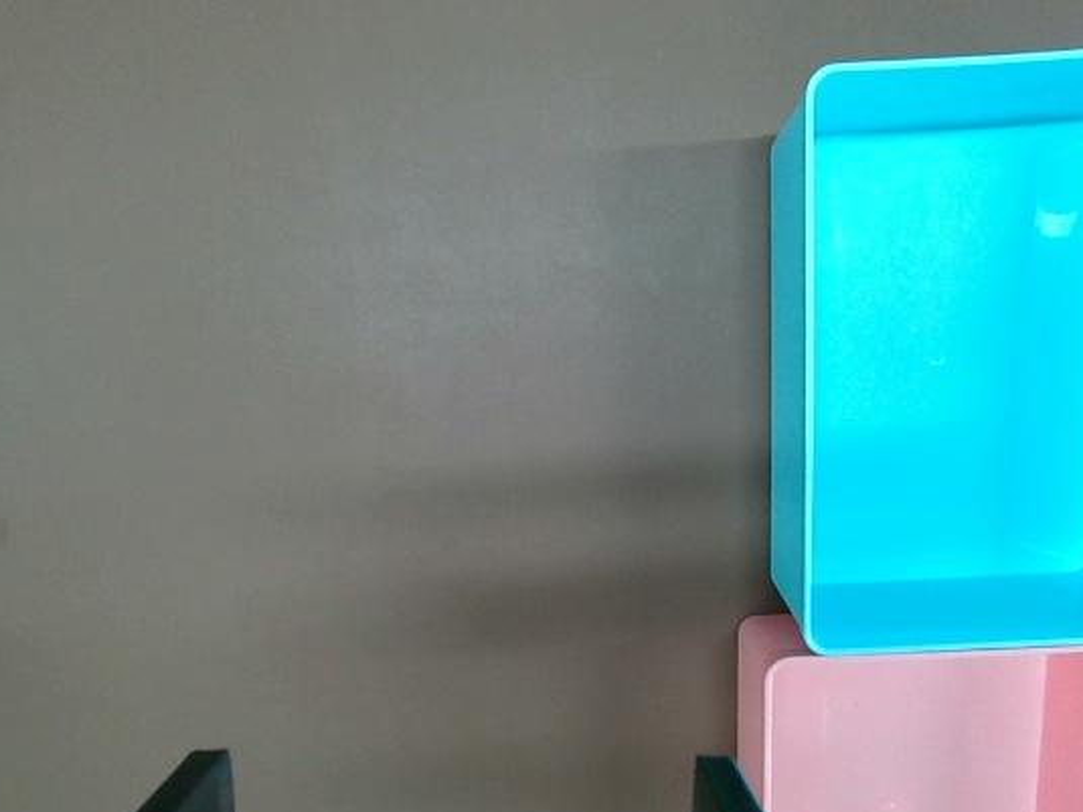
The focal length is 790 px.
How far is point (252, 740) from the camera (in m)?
0.57
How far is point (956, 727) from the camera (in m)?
0.56
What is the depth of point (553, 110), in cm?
49.9
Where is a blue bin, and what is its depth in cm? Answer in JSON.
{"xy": [970, 203], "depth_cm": 50.1}
